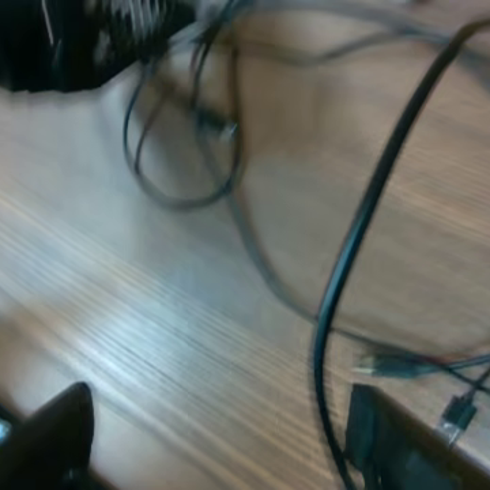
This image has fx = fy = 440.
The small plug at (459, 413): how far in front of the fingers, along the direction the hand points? 13.5 cm.
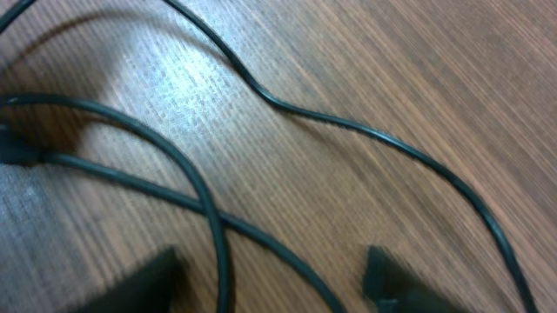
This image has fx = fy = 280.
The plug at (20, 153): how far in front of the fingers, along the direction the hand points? 2.2 cm.
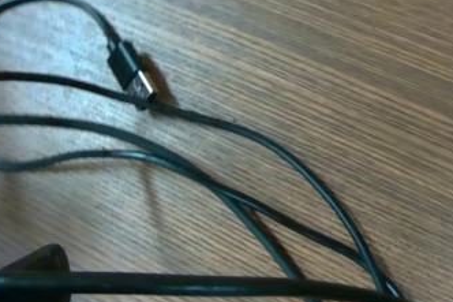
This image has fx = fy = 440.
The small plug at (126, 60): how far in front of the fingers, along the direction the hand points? 10.8 cm.
